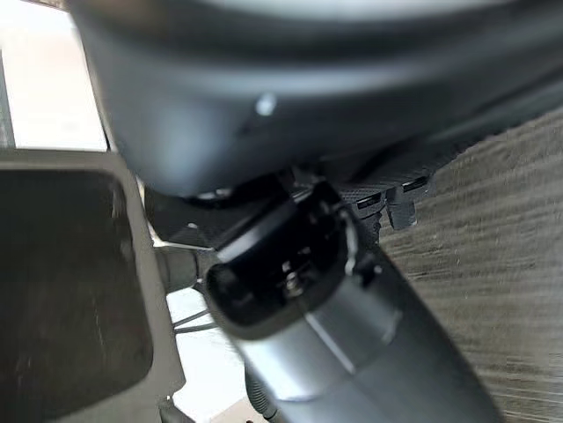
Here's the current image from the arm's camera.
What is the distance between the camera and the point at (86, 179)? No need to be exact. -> 3 inches
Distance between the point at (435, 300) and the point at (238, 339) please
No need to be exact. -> 24 inches
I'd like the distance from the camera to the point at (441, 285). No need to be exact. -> 21 inches
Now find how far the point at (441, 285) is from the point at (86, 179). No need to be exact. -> 24 inches
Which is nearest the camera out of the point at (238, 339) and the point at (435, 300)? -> The point at (238, 339)
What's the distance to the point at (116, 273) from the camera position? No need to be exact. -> 3 inches
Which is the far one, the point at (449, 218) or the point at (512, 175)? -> The point at (449, 218)
